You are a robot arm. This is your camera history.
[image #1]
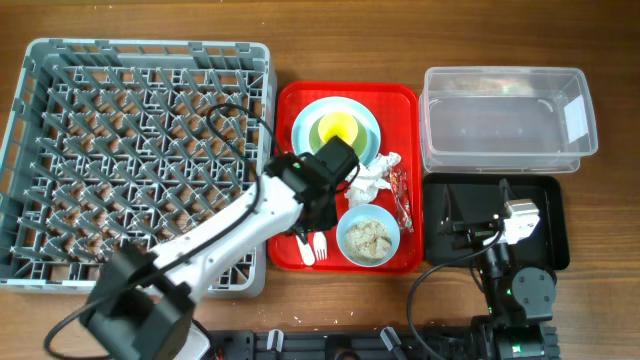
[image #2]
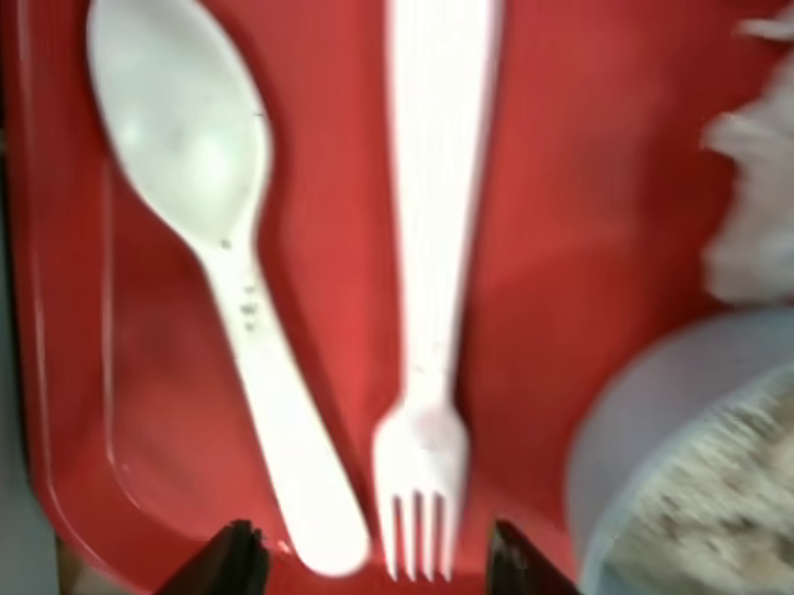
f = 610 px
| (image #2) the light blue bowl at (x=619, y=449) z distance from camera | 5.7 in |
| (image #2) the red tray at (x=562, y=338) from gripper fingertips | 3.6 in |
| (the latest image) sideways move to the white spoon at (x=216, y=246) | left 1.5 in |
